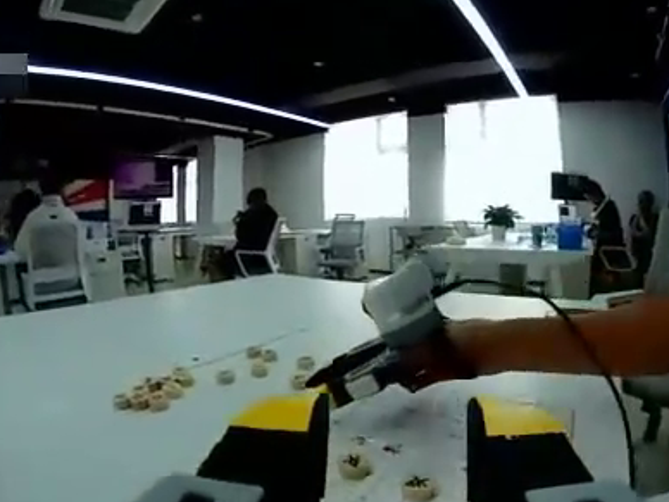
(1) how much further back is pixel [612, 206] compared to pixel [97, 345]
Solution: 2.23 meters
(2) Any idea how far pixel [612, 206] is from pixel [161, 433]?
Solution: 3.88 meters
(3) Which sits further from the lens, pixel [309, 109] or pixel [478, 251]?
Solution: Pixel [309, 109]
